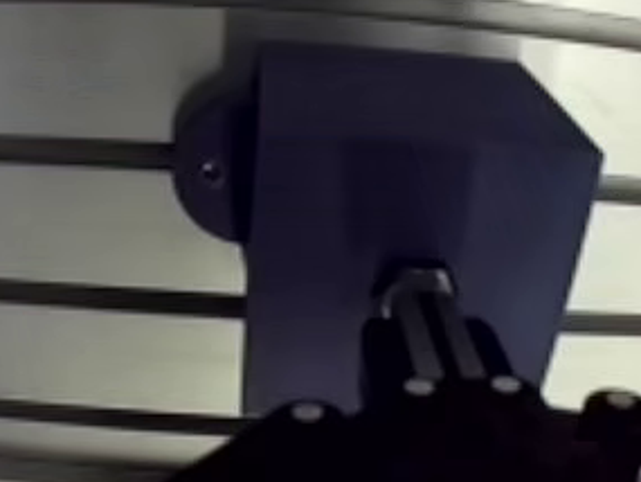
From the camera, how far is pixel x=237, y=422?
30.4 cm
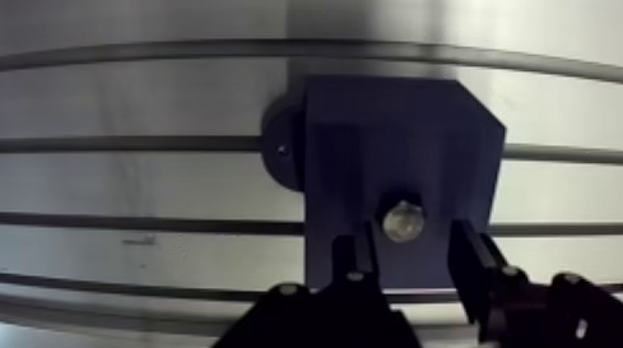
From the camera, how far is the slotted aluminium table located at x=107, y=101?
24.0 cm
